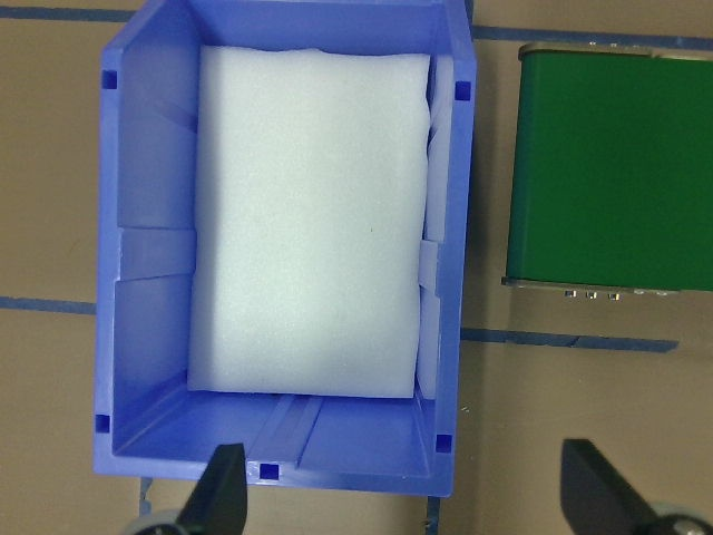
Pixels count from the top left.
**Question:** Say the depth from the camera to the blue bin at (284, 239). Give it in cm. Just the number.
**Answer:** 37.4

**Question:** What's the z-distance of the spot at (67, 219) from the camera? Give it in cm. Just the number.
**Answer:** 41.7

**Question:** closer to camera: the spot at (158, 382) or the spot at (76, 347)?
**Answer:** spot at (158, 382)

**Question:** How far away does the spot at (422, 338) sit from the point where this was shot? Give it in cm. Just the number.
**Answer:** 35.9

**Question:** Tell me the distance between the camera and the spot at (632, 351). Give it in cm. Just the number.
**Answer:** 39.9

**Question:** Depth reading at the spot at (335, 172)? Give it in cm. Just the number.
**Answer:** 37.1

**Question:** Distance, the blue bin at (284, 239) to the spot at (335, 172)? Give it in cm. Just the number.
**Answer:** 6.1

